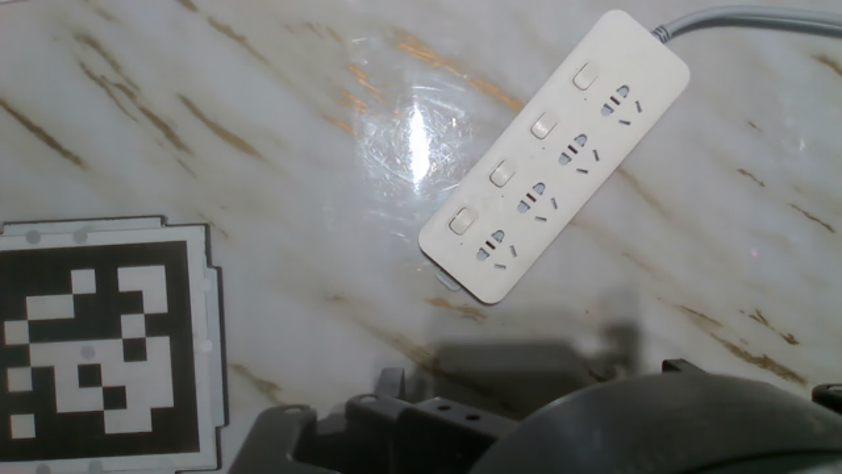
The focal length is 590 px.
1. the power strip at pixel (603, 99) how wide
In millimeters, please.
about 71 millimeters
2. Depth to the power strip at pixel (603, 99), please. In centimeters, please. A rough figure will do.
about 40 centimeters
